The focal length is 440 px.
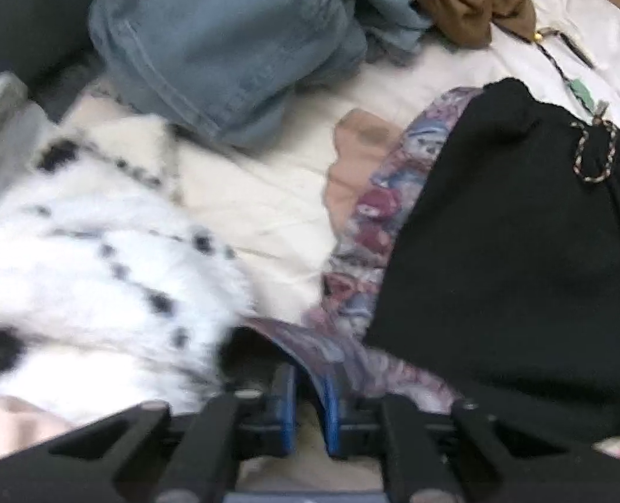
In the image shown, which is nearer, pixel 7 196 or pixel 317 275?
pixel 7 196

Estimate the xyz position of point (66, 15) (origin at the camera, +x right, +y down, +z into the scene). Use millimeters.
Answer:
(-232, -230, 325)

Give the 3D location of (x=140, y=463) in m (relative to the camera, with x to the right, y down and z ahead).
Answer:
(-0.032, 0.039, 0.070)

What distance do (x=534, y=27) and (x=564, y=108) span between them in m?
0.138

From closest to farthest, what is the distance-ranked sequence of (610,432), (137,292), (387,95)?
(137,292)
(610,432)
(387,95)

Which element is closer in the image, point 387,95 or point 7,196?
point 7,196

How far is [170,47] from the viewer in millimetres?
299

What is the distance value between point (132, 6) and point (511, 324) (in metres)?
0.407

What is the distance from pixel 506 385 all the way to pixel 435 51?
0.335 meters

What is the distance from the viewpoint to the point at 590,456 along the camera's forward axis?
6.1cm

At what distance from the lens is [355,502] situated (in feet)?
0.189

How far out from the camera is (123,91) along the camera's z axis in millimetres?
335

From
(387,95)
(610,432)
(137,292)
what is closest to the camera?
(137,292)

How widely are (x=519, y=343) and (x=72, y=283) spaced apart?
1.034ft

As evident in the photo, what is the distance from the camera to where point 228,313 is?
9.17 inches

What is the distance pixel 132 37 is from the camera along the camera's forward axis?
30.5 centimetres

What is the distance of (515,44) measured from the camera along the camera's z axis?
0.443 meters

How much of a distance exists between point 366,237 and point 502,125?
0.163 m

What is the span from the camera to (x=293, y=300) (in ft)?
1.105

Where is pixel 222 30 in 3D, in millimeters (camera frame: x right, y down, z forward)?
(-65, -166, 291)

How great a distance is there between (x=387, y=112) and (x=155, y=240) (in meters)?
0.258

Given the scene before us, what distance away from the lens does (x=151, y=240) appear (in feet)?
0.807

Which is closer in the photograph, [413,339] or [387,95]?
[413,339]
